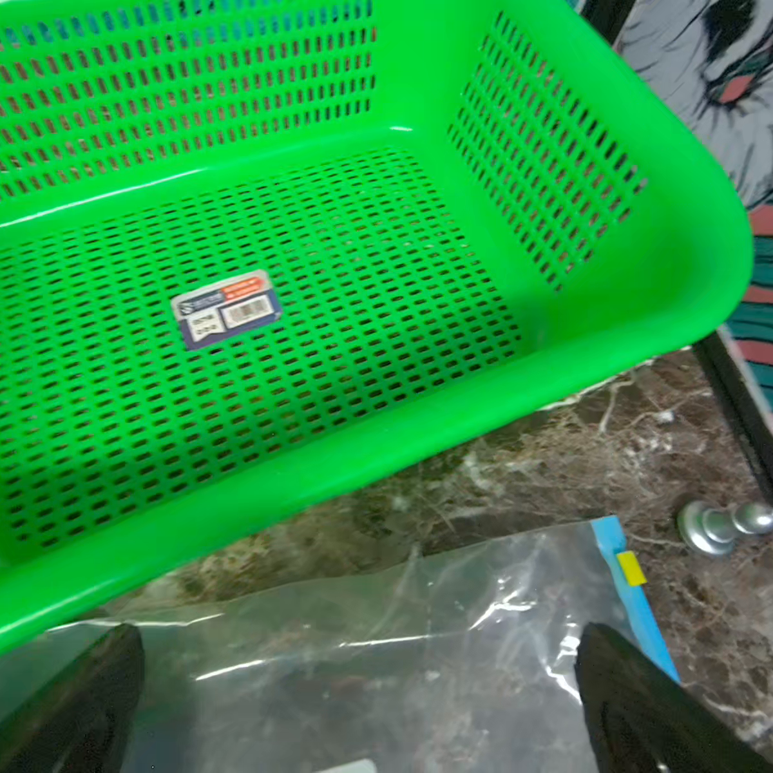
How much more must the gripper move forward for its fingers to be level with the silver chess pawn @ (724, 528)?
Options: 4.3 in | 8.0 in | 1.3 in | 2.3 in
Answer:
4.3 in
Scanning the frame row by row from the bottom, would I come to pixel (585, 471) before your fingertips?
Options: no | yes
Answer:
no
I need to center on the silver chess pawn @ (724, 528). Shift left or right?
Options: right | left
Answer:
right
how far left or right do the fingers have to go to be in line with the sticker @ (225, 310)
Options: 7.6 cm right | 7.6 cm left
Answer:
7.6 cm left
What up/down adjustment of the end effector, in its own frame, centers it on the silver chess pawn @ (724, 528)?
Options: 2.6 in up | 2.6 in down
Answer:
2.6 in down
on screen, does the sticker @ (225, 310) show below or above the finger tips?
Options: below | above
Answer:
above
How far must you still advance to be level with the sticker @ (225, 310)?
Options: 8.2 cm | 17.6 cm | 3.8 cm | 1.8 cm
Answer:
17.6 cm
